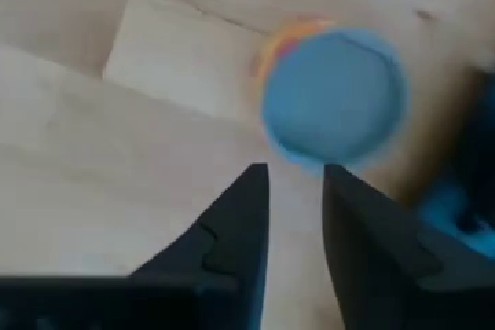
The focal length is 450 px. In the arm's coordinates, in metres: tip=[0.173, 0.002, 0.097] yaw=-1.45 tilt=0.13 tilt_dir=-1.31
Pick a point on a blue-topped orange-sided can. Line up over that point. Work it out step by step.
Blue-topped orange-sided can: pixel (333, 94)
Where the gripper would land: (252, 65)
Error right in the image ≈ 0.032 m
Error up in the image ≈ -0.007 m
Image right, in the arm's axes = (cos(yaw), sin(yaw)) = (cos(-1.45), sin(-1.45)) = (0.121, -0.993)
Image up, in the arm's axes = (-sin(yaw), cos(yaw)) = (0.993, 0.121)
Move = error right × image right + error up × image up = 0.032 × (0.121, -0.993) + (-0.007) × (0.993, 0.121) = (-0.003, -0.033) m
Goal = tip + move = (0.173, 0.002) + (-0.003, -0.033) = (0.170, -0.031) m
Length of the move = √((-0.003)² + (-0.033)²) = 0.033 m
Lined up before moving (within 0.02 m)? 0.033 ≥ 0.02, so no
